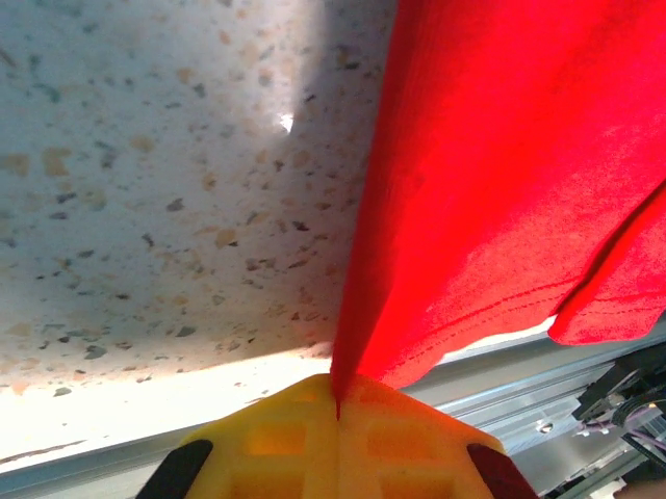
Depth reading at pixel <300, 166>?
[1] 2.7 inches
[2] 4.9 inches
1

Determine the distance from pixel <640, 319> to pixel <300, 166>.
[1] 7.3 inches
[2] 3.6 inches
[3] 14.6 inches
1

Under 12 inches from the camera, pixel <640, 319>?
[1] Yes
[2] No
1

